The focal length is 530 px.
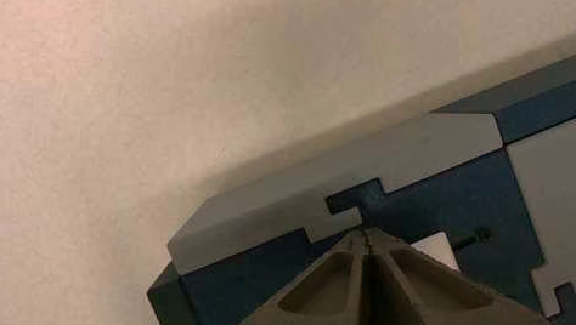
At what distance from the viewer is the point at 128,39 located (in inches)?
8.90

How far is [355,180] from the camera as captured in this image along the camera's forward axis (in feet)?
0.476

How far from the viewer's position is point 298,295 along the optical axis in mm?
97

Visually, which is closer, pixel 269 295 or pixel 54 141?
pixel 269 295

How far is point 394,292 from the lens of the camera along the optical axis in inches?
4.03

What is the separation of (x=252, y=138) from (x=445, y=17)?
0.099m

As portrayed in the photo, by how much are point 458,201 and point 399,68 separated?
97 mm

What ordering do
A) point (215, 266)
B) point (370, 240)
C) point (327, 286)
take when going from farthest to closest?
point (215, 266) > point (370, 240) > point (327, 286)

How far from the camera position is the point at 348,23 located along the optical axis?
22.5cm

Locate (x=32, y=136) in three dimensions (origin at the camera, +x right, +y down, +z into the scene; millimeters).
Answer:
(-107, -11, 230)

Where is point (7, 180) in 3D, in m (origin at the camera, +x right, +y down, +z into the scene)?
(-0.117, 0.007, 0.231)

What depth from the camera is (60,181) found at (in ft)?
0.759

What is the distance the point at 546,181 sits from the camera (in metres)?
0.146

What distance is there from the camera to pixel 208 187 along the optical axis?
0.760 feet

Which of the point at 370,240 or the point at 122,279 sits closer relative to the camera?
the point at 370,240

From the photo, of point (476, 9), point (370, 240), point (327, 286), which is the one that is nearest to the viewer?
point (327, 286)

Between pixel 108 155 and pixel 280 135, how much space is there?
73 mm

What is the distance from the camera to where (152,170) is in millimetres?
231

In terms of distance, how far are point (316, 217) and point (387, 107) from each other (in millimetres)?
98

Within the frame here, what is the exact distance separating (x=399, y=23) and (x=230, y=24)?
0.072 meters

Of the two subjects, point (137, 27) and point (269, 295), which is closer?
point (269, 295)

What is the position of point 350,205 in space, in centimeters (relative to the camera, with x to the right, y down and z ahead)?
(1.8, 1.2, 14.5)

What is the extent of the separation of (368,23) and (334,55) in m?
0.020
